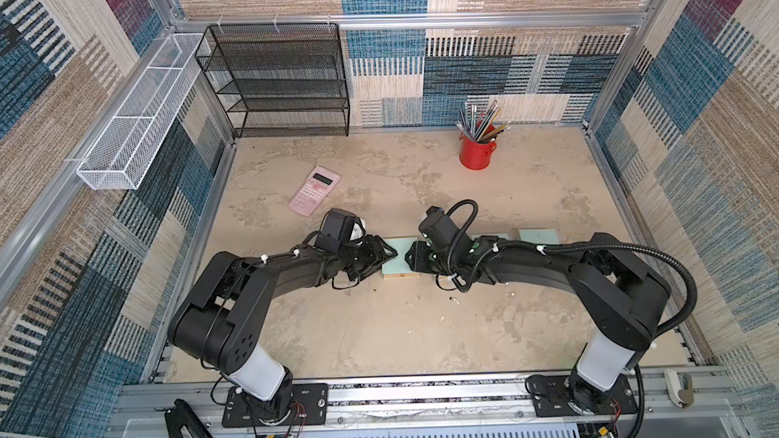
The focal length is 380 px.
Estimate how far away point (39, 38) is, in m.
0.603
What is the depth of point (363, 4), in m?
0.941
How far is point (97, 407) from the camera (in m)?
0.710
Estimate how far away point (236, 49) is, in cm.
103.9
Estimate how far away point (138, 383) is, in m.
0.821
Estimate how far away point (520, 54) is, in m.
1.075
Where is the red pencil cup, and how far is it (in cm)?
(475, 155), 111.2 cm
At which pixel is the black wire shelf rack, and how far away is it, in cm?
(271, 76), 110.1 cm
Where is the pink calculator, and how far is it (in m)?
(321, 182), 1.080 m
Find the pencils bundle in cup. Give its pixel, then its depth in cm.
(481, 128), 109.0 cm
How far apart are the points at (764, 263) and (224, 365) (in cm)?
90.4
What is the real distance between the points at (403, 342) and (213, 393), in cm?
38.9
